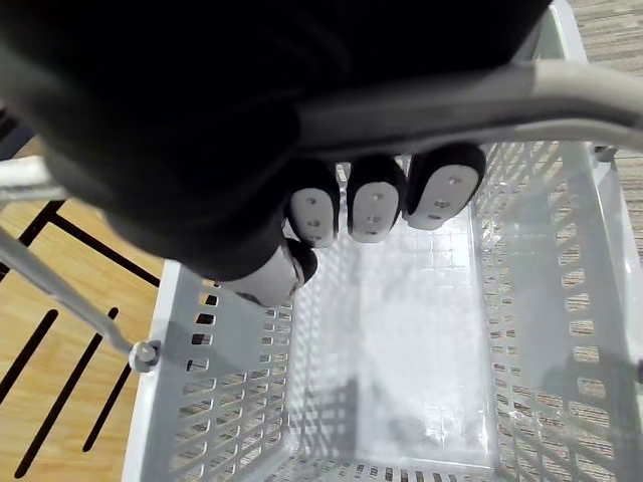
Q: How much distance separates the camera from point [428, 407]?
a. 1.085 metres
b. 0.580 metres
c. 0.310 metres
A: c.
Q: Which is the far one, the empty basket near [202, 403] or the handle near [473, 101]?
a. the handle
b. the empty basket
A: b.
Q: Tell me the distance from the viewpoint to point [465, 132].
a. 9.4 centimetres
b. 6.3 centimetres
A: b.
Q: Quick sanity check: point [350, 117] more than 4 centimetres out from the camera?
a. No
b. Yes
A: b.
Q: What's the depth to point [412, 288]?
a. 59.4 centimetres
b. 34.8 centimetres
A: b.
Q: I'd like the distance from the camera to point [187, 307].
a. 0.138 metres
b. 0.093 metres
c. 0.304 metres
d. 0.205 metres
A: d.
